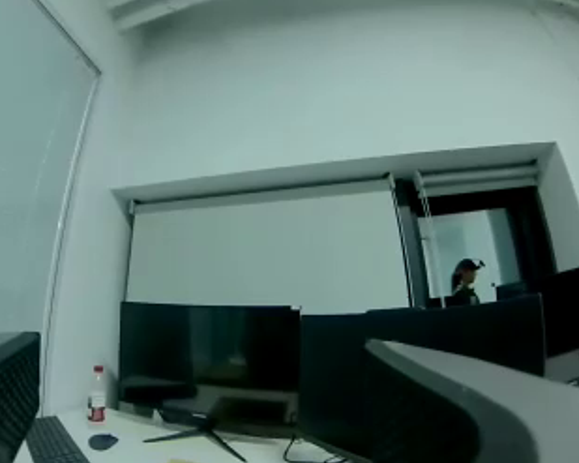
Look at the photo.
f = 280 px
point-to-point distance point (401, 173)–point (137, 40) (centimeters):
177.5
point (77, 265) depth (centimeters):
92.9
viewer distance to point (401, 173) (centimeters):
129.9
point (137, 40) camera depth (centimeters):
144.2
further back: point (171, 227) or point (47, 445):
point (171, 227)
